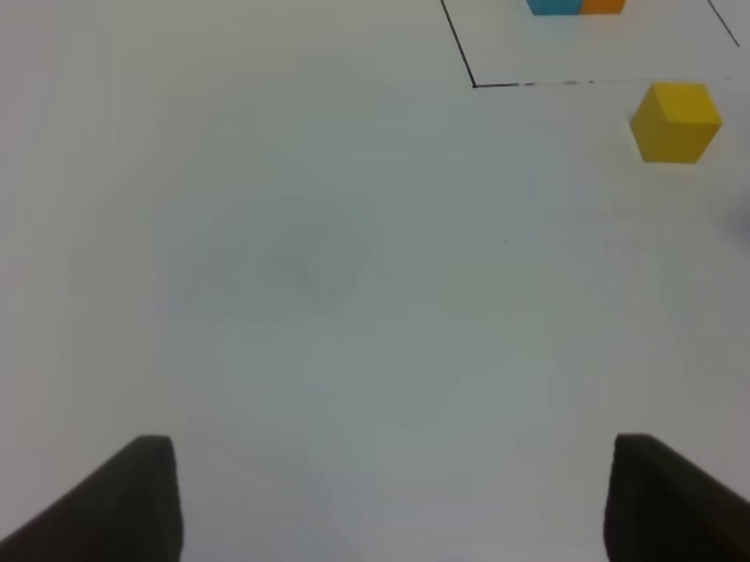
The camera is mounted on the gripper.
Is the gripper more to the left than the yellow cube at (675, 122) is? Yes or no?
Yes.
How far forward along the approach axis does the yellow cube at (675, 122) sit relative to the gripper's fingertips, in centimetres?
37.7
